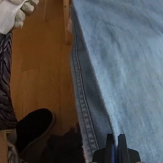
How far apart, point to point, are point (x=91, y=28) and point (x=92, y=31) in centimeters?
About 0.7 cm.

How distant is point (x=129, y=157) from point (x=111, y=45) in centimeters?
About 15.3 cm.

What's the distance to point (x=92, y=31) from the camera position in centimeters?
About 20.9 cm.

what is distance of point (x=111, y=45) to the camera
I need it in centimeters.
About 19.3 cm.

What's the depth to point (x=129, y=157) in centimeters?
About 7.6 cm.

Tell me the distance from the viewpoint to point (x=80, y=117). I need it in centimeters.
About 14.5 cm.

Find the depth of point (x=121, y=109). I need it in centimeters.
About 14.2 cm.

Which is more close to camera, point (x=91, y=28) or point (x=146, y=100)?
Point (x=146, y=100).

